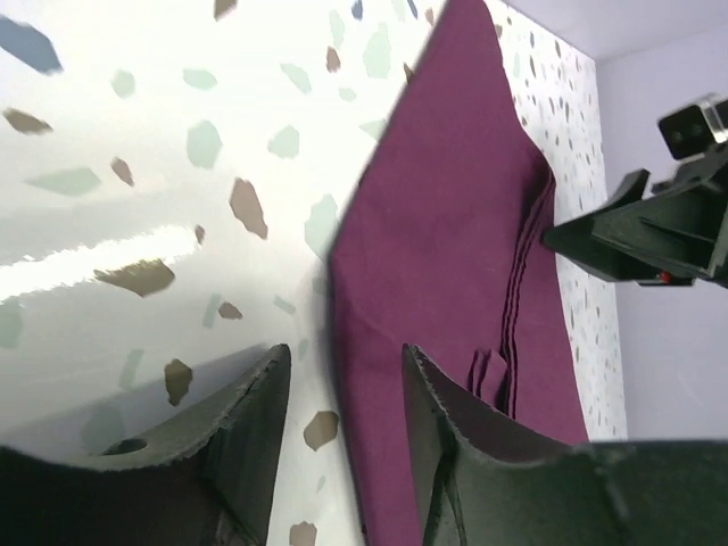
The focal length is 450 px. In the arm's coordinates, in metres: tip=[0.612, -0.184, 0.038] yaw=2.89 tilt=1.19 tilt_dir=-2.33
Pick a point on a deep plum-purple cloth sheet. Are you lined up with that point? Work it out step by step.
Deep plum-purple cloth sheet: at (444, 267)
Spot straight below the gripper: (304, 347)
Error right in the image ~ 0.102 m
Error up in the image ~ 0.040 m
Image right, in the arm's axes = (cos(yaw), sin(yaw)) = (cos(2.89), sin(2.89)) = (-0.969, 0.249)
Image up, in the arm's axes = (-sin(yaw), cos(yaw)) = (-0.249, -0.969)
Move = error right * image right + error up * image up = 0.102 * (-0.969, 0.249) + 0.040 * (-0.249, -0.969) = (-0.109, -0.013) m
Goal = tip + move = (0.612, -0.184) + (-0.109, -0.013) = (0.503, -0.197) m
Length of the move = sqrt((-0.109)**2 + (-0.013)**2) = 0.110 m
Lined up (within 0.02 m)? 0.110 >= 0.02, so no
